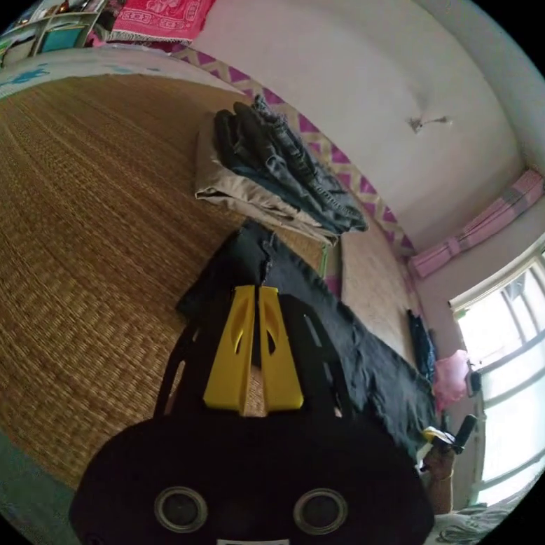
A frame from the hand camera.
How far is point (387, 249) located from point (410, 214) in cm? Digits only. 89.7
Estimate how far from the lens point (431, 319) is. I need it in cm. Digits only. 170.6
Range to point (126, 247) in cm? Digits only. 19.5
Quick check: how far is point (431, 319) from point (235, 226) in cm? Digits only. 232.3
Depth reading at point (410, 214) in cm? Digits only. 204.3
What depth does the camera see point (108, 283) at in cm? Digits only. 16.3
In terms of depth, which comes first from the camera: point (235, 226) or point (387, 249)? point (235, 226)
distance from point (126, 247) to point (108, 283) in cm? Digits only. 5.2
